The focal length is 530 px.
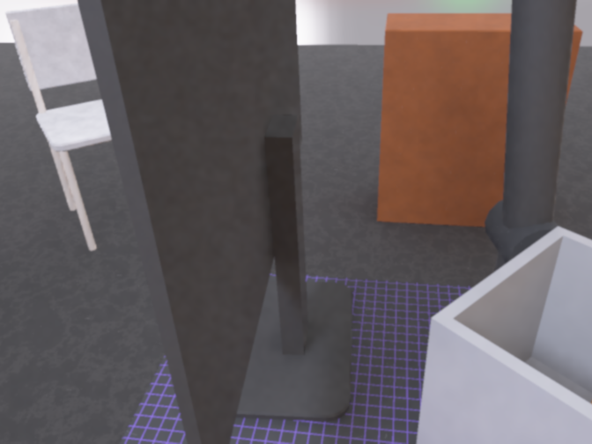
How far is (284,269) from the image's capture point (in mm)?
548

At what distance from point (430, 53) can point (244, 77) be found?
5.255 feet

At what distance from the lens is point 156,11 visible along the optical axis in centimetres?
22.2

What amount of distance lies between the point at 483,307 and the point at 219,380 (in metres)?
0.24

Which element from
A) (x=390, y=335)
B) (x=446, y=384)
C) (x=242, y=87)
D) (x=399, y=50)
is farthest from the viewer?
(x=399, y=50)

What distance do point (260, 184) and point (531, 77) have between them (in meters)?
0.26

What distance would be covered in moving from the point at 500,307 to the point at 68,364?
149.6cm

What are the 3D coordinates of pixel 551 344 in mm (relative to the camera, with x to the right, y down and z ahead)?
(280, 135, 571)

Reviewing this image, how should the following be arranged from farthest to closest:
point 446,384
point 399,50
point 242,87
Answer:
point 399,50 → point 446,384 → point 242,87

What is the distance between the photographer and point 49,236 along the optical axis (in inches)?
88.93

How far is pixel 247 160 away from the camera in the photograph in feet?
1.34

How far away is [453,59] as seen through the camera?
1831mm

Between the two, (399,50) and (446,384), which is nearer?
(446,384)

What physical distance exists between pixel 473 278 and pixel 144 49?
72.14 inches

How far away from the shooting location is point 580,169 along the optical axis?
2.55 m

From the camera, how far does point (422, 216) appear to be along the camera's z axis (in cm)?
218.3

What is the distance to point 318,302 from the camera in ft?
2.26

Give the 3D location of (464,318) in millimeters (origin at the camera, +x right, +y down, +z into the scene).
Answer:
(140, 80, 437)

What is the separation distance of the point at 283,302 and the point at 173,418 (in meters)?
0.17

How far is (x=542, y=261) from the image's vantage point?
1.645ft

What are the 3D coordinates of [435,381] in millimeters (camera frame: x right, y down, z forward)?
(119, 136, 449)

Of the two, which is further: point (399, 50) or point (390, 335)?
point (399, 50)
